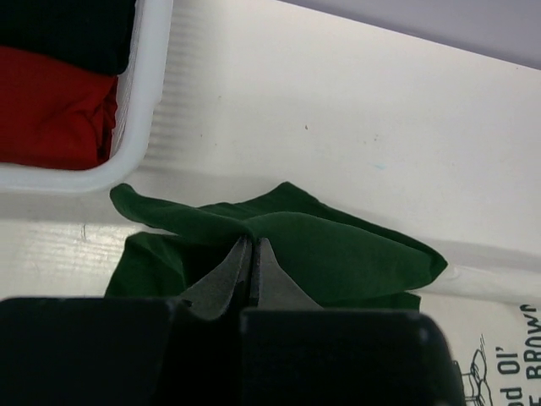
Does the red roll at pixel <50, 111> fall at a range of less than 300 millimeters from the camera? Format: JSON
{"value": true}
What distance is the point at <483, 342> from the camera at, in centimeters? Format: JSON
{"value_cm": 35.4}
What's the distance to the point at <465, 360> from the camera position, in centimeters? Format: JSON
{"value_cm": 34.4}
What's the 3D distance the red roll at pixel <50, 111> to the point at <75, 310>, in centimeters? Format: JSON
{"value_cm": 24.9}
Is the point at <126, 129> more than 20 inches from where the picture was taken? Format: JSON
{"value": false}
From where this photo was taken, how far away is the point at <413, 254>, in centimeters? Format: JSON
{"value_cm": 31.2}
